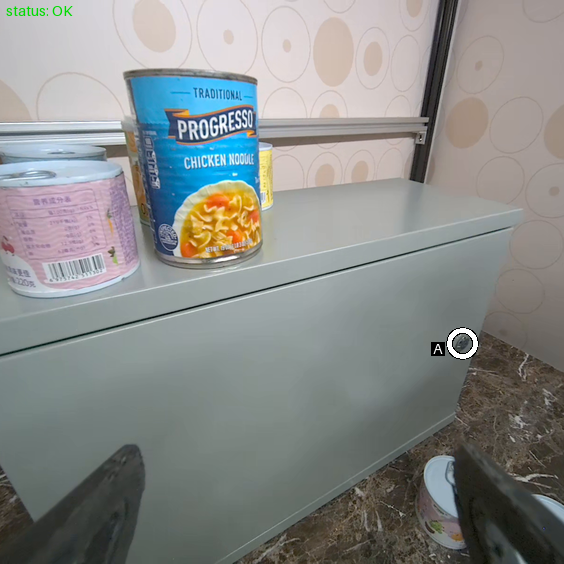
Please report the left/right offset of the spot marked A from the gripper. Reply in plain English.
Close to 23.8 centimetres right.

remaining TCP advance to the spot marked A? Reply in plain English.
30.1 centimetres forward.

